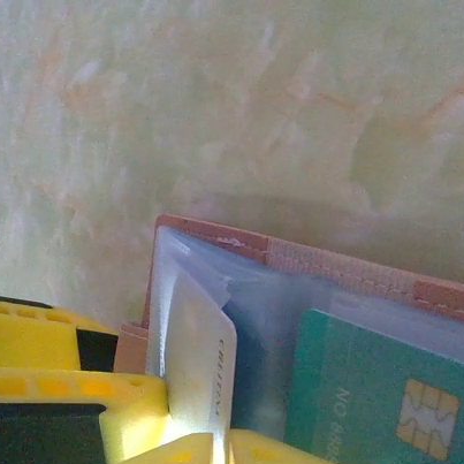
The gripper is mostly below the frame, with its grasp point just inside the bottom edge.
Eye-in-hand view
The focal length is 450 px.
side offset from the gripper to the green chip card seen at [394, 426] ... 1.2 inches to the right
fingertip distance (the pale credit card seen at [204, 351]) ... 1.0 inches
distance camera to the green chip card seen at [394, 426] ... 3.1 inches
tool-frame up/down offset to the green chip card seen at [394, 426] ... 0.6 inches up
